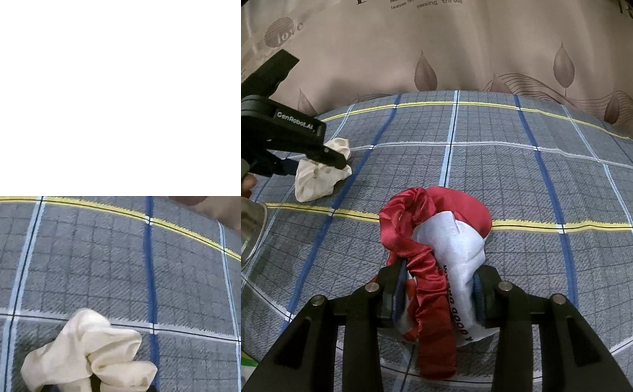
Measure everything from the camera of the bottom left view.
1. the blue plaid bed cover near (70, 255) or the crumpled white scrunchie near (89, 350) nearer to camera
The crumpled white scrunchie.
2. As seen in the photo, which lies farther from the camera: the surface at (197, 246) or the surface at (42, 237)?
The surface at (197, 246).
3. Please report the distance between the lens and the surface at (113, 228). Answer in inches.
About 7.0 inches.
